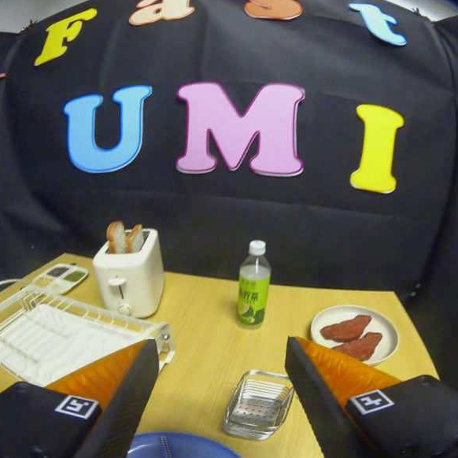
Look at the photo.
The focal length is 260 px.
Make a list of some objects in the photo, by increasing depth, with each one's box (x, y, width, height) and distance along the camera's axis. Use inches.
clear glass dish: [223, 370, 71, 70], 12.8 in
white bowl: [311, 305, 88, 61], 15.9 in
red meat piece: [333, 332, 49, 29], 15.9 in
green tea bottle: [238, 240, 33, 87], 18.2 in
red meat piece: [320, 314, 51, 28], 18.3 in
white toaster: [93, 228, 71, 90], 19.3 in
bread slice: [107, 221, 20, 32], 21.6 in
bread slice: [125, 223, 19, 30], 22.0 in
colourful foam letter: [176, 83, 129, 93], 23.3 in
colourful foam letter: [350, 104, 54, 90], 24.5 in
colourful foam letter: [64, 85, 88, 88], 27.0 in

